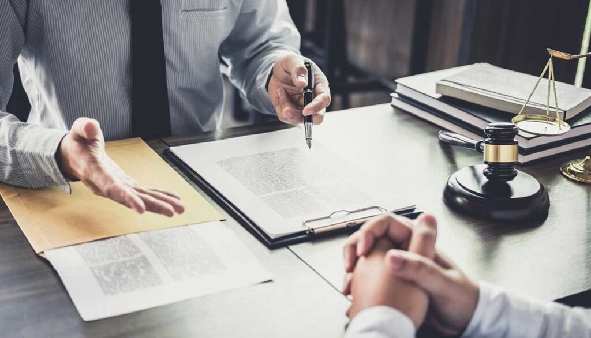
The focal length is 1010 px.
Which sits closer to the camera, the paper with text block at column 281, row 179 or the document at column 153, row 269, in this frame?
The document
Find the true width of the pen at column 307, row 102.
0.01 m
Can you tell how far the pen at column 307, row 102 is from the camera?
1.43 m
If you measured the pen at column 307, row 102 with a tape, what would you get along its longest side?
0.12 m
